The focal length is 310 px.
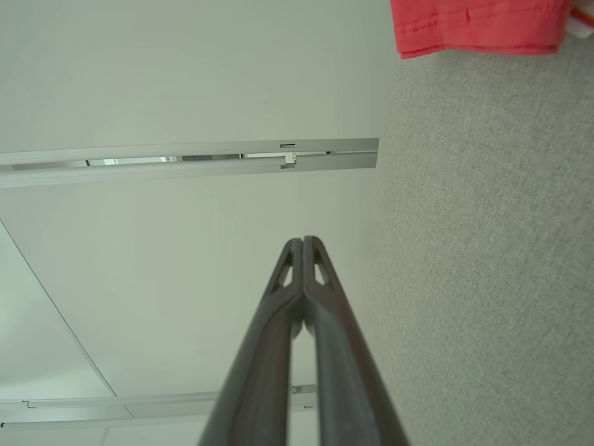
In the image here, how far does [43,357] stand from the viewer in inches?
39.14

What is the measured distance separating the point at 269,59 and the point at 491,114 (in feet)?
1.64

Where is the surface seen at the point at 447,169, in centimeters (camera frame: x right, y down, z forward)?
(11.3, -4.0, 22.8)

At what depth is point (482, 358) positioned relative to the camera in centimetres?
19.9

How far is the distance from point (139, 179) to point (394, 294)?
58.4 cm

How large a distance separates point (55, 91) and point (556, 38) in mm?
748

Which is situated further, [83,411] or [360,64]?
[83,411]

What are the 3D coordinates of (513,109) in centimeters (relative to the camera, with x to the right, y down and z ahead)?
(11.7, -6.1, 16.2)

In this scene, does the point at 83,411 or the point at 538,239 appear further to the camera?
the point at 83,411

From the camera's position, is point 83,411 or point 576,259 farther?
point 83,411

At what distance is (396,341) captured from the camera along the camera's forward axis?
347mm

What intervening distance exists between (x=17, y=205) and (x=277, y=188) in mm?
603

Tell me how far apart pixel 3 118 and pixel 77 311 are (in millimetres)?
564

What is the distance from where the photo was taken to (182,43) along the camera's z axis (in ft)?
1.80

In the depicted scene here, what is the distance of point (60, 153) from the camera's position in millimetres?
619

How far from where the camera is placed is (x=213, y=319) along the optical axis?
956 mm

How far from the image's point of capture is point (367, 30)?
1.871 feet

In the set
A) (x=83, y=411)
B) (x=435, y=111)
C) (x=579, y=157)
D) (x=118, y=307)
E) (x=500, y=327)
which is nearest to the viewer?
(x=579, y=157)

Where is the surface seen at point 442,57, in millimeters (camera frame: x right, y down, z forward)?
(111, -127, 230)

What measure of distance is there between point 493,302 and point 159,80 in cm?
63.7

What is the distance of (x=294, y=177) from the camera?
73.2 centimetres

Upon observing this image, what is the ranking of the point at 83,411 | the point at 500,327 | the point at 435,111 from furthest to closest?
the point at 83,411 > the point at 435,111 > the point at 500,327

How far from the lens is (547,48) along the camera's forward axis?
4.37 inches
